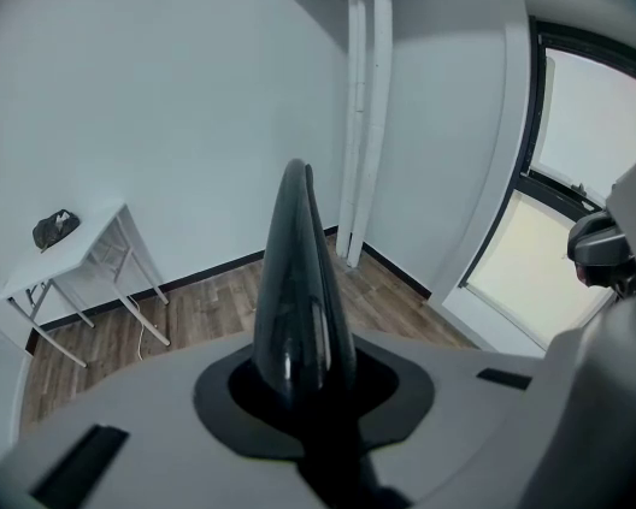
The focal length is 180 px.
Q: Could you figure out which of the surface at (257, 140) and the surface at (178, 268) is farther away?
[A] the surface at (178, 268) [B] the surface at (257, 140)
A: A
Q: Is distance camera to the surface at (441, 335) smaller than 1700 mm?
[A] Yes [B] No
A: A
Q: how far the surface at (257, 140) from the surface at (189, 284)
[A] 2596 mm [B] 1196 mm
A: B
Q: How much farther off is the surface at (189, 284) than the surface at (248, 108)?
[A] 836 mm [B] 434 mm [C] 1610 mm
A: B
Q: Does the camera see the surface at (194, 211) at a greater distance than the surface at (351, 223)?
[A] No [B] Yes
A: A
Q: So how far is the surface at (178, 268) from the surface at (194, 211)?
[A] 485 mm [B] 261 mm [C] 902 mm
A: A
